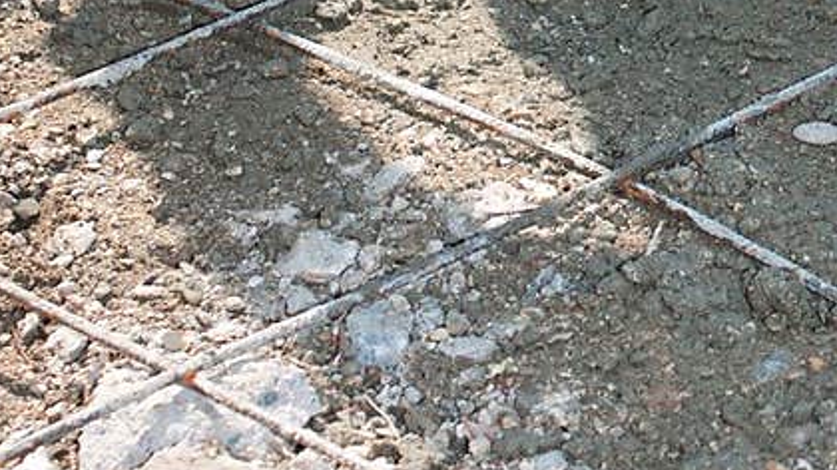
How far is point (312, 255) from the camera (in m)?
1.718
